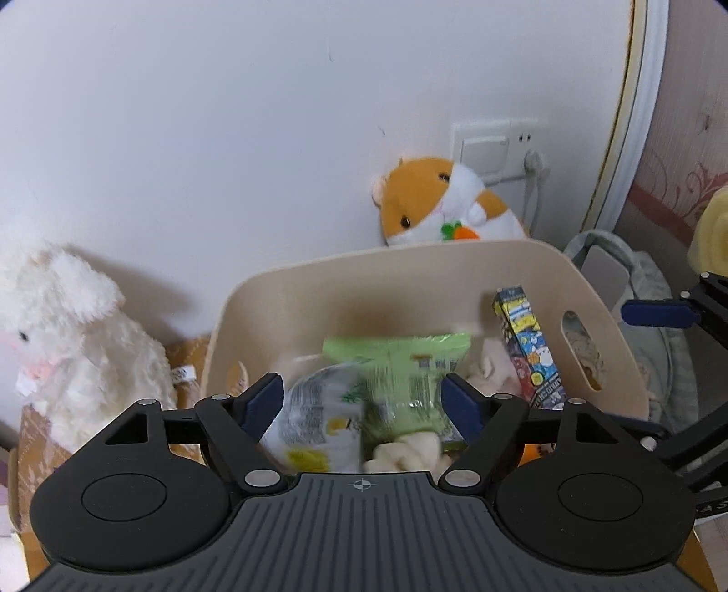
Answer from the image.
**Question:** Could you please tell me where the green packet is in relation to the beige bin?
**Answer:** The green packet is inside the beige bin.

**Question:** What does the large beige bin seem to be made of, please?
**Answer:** It seems to be made of plastic.

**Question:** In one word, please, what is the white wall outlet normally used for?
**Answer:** Power

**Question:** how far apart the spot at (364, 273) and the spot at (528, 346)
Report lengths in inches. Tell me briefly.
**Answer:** Around 5.8 inches.

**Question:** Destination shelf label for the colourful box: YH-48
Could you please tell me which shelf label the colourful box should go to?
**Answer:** The colourful box should go to the shelf labelled YH-48.

